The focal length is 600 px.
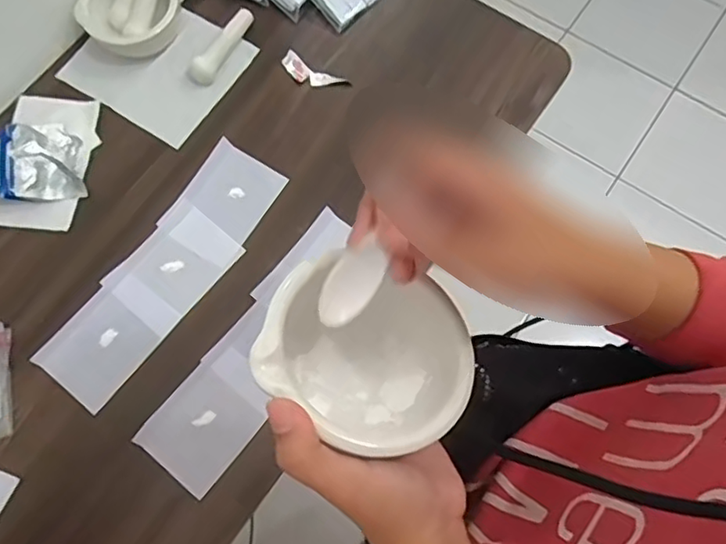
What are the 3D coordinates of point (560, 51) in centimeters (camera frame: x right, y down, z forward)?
(20.5, -22.8, 62.3)

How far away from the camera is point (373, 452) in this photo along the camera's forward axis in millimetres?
251

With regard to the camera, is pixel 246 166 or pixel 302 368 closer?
pixel 302 368

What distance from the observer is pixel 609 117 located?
5.403ft

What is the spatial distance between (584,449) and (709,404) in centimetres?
7.4

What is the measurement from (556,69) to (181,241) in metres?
0.413

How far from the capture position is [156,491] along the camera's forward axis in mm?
498

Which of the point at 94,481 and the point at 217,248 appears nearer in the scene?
the point at 94,481

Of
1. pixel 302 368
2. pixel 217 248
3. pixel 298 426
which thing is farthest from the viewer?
pixel 217 248

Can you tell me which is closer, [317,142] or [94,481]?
[94,481]

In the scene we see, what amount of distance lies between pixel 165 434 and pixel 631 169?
1543 mm

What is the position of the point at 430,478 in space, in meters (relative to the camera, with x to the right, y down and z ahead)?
(0.031, 0.093, 0.272)

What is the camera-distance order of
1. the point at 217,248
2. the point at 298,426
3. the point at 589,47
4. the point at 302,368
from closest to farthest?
the point at 298,426
the point at 302,368
the point at 217,248
the point at 589,47

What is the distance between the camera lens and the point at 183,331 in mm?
542

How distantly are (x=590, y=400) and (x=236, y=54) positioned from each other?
0.493 metres

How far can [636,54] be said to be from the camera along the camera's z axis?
1502 millimetres

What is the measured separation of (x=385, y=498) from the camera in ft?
0.818

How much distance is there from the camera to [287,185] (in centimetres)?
58.6

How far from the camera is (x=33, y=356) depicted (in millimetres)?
525

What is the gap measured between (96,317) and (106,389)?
0.216 feet

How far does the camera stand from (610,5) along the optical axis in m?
1.521

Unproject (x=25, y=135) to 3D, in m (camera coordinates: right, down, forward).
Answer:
(-0.323, -0.131, 0.576)

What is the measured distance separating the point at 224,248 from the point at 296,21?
268 mm
